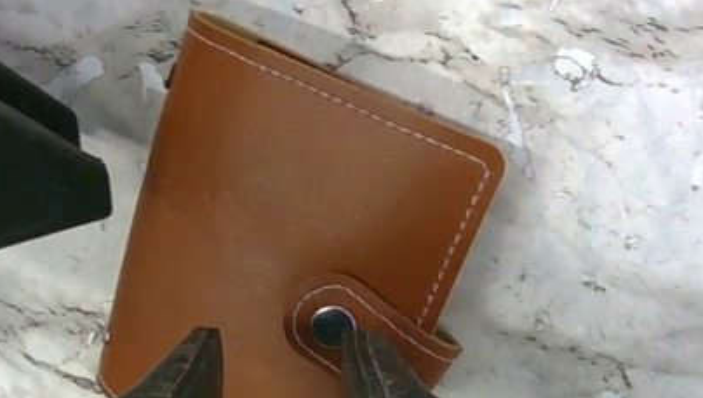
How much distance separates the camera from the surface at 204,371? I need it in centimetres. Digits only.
12.1

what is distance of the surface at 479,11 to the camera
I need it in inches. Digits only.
6.2

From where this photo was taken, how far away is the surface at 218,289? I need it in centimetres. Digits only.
17.5

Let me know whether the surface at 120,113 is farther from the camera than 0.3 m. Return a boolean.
false

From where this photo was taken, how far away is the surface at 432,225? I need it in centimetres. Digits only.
15.3

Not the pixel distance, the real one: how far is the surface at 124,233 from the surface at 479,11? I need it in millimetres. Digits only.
110

